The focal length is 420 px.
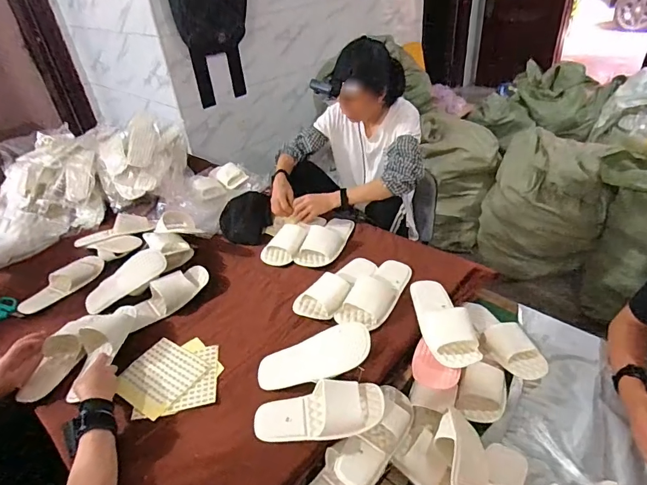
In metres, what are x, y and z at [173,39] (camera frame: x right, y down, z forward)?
(-0.805, -1.094, 2.258)

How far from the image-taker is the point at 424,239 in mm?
1664

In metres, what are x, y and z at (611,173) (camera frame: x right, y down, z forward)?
(1.200, -0.289, 1.751)

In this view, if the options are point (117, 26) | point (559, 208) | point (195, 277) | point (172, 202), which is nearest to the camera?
point (195, 277)

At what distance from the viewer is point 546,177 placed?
2.001 metres

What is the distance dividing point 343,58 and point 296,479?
114.7cm

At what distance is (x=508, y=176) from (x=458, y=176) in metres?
0.261

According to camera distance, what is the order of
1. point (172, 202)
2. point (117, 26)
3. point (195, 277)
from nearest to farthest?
point (195, 277) < point (172, 202) < point (117, 26)

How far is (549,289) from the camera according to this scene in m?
2.172

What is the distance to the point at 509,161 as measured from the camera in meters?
2.259

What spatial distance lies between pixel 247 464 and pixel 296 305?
38.9 cm

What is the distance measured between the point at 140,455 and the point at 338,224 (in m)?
0.799

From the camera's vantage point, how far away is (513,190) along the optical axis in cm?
210.8

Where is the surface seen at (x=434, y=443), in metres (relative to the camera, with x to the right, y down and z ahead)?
(0.212, 0.382, 0.798)

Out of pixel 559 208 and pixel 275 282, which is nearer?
pixel 275 282

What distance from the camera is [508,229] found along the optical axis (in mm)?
2191

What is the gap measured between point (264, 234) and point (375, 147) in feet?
1.661

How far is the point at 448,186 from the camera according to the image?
231.9cm

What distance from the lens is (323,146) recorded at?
1.583 m

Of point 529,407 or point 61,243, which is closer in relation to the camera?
point 529,407

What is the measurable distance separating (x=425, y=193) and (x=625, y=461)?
1040 millimetres

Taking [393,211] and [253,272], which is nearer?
[253,272]

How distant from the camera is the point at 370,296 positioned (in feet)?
3.354
